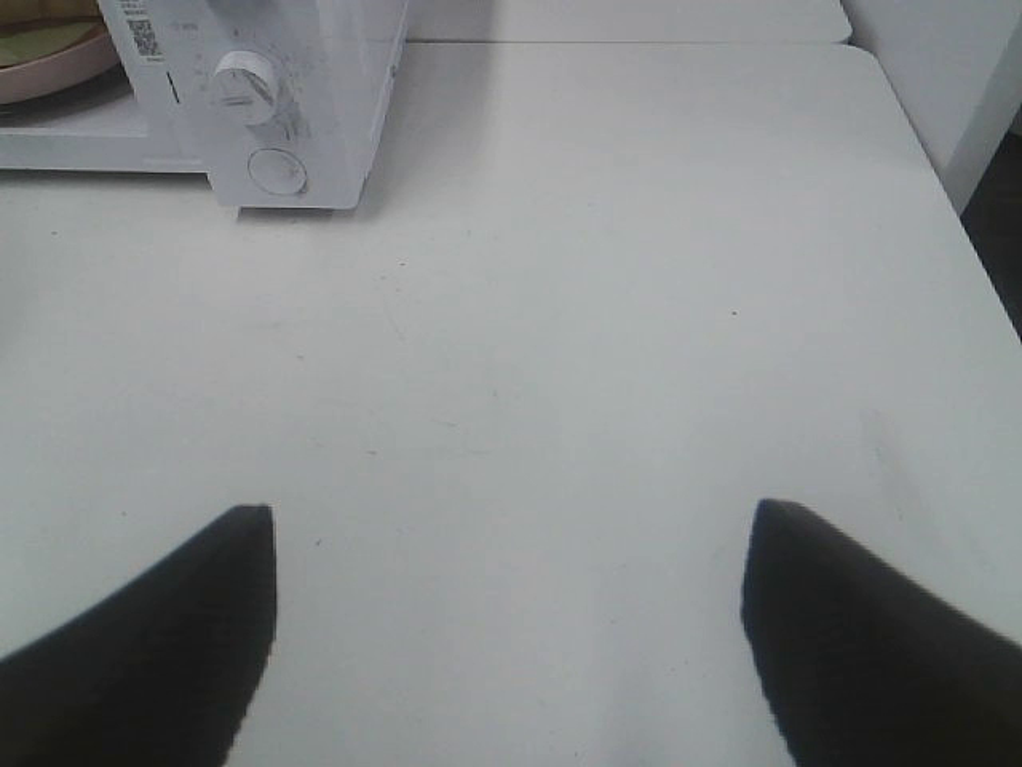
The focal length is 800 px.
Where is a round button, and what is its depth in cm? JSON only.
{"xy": [275, 168], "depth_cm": 50.0}
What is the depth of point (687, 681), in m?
0.343
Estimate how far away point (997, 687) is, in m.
0.071
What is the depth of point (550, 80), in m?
0.652
